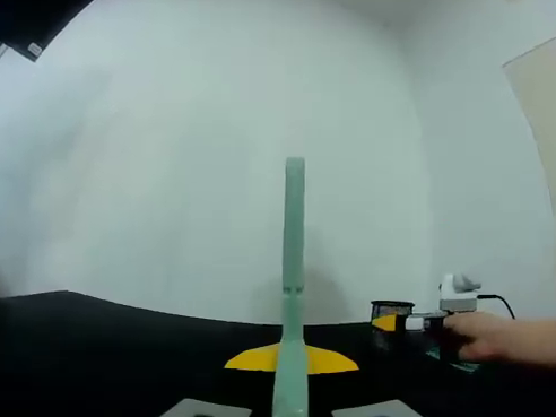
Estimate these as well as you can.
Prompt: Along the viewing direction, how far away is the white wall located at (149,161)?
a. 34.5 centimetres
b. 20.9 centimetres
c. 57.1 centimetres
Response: c. 57.1 centimetres

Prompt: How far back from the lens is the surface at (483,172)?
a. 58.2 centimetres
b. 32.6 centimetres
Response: a. 58.2 centimetres

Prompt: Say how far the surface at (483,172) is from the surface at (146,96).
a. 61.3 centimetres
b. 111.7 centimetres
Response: b. 111.7 centimetres

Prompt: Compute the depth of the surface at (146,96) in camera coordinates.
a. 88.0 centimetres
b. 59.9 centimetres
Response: b. 59.9 centimetres

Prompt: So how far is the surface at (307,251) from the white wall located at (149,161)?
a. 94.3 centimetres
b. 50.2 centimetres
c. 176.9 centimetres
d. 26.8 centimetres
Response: b. 50.2 centimetres

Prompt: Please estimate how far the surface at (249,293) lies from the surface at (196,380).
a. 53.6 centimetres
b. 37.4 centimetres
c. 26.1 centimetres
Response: b. 37.4 centimetres

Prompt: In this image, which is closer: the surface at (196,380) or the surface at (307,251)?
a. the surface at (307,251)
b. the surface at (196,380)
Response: b. the surface at (196,380)

